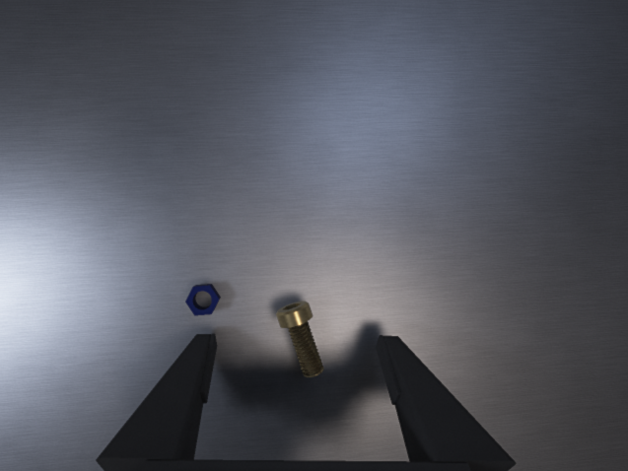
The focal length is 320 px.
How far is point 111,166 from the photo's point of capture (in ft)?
0.443

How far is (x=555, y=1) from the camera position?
7.04 inches

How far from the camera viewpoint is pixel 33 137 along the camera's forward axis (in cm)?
12.9

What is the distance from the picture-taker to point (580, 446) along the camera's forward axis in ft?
0.565

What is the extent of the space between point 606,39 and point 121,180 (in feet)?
0.834

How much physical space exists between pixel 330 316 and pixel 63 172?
140 millimetres

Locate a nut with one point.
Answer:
(195, 305)

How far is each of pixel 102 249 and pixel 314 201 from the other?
100 millimetres

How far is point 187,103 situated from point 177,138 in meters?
0.017

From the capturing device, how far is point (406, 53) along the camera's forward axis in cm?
16.3

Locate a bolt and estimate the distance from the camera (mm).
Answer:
(302, 336), 137 mm

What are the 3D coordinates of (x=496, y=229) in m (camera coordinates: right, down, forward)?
(0.088, -0.003, 0.168)

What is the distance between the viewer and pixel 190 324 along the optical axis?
0.139 metres

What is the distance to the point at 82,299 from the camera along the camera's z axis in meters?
0.131

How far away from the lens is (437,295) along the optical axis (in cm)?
16.2

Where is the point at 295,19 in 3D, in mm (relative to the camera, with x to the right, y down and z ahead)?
(-10, -105, 153)
